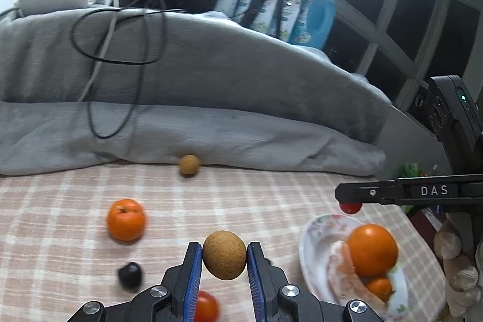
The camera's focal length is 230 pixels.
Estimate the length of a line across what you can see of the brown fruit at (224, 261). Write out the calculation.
True size ≈ 2.7 cm
Edge pixels: (224, 230), (224, 280)
Apparent size = 280 - 230 = 50 px
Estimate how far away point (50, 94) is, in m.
0.221
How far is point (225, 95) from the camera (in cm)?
31.6
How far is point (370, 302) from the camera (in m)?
0.184
